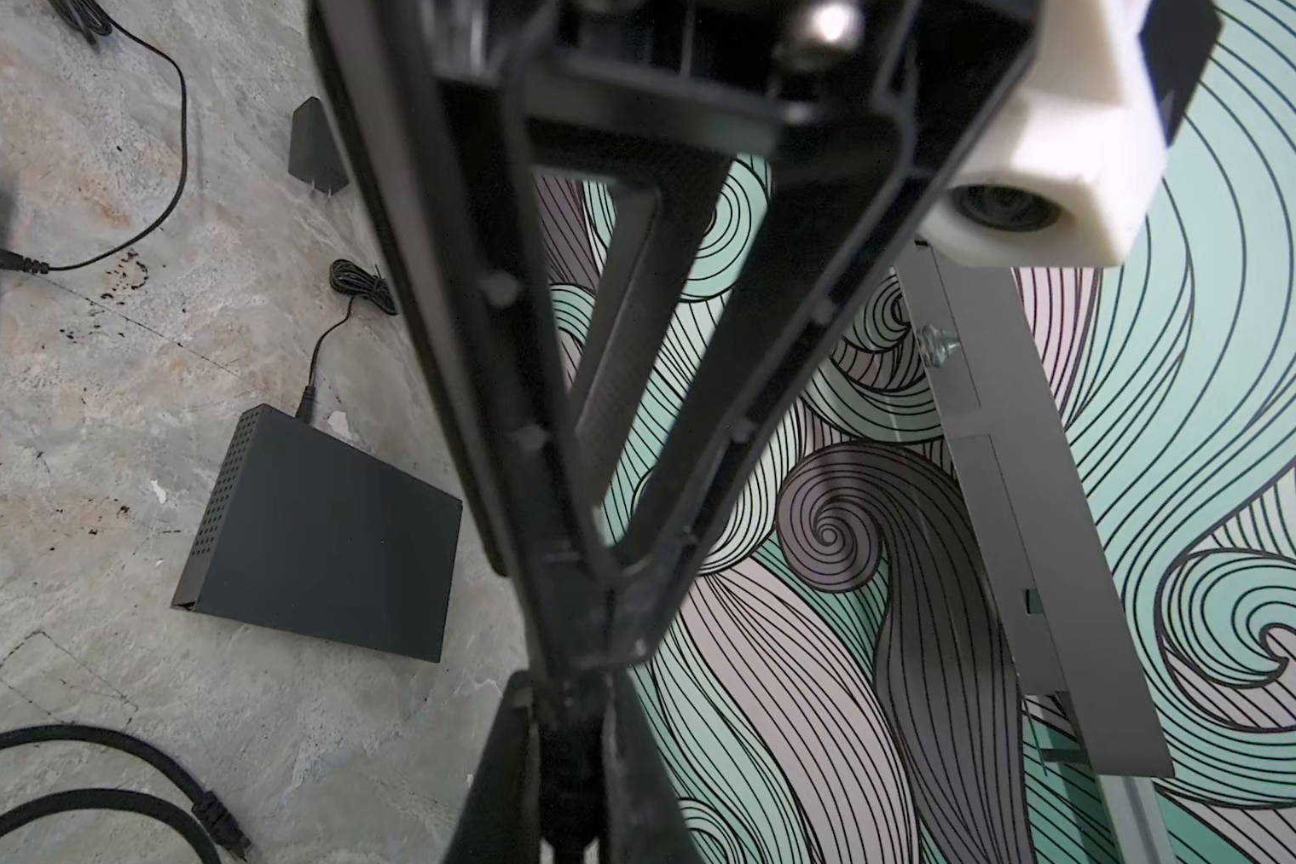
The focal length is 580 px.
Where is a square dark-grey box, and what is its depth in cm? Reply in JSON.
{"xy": [326, 539], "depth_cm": 33.0}
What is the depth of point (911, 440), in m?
0.516
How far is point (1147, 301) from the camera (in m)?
0.430
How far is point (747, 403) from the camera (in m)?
0.069
